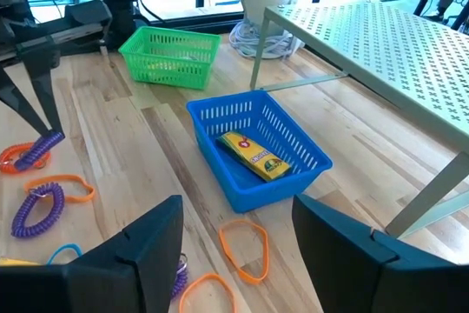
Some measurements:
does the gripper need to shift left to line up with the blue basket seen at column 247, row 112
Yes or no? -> No
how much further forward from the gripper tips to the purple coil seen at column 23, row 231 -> 127 mm
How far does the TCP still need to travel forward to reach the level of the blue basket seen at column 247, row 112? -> 294 mm
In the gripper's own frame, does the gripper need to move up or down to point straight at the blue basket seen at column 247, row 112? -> Down
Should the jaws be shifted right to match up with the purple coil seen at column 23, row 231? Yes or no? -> No
